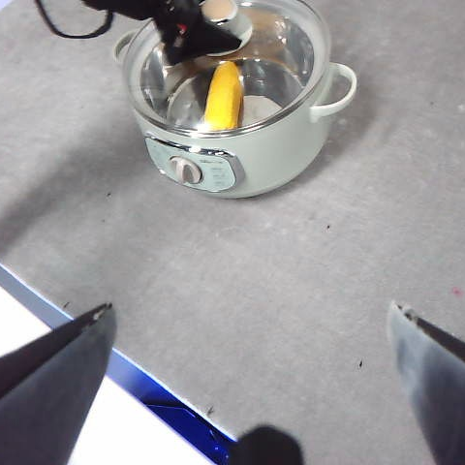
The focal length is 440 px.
### Side offset from my fingertips to the knob at (x=188, y=173)? Give it in cm. Use signs: + is right.
-8.0

### The knob at (x=188, y=173): still ahead of the fingertips after they advance 19 cm in the direction they face? Return a boolean.
true

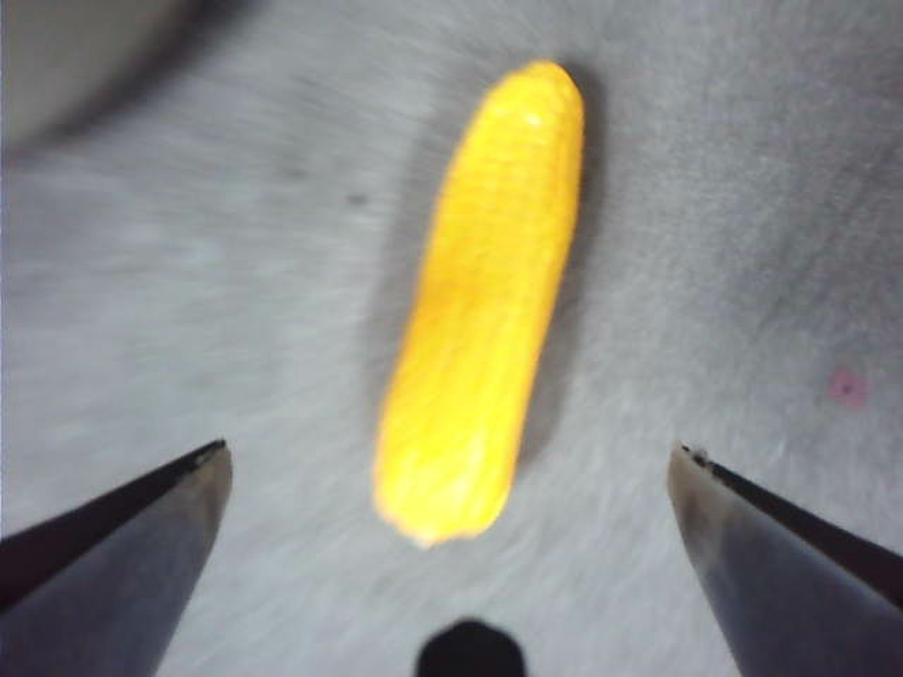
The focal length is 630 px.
### Side offset from my fingertips to the stubby yellow-orange corn cob at (x=505, y=210)? Give it in cm. Use signs: + is right.
1.2

### The stubby yellow-orange corn cob at (x=505, y=210): still ahead of the fingertips after they advance 10 cm in the direction they face? Return a boolean.
false

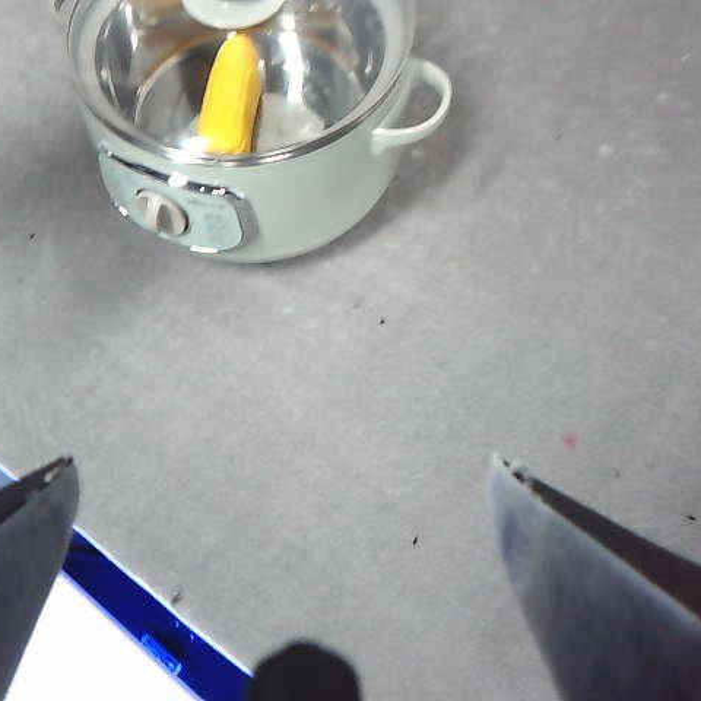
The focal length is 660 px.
### Side offset from my fingertips to the yellow corn at (x=232, y=91)? Give it in cm. Use signs: + is right.
-4.7

### The knob at (x=164, y=218): still ahead of the fingertips after they advance 70 cm in the direction they face? Return a boolean.
false

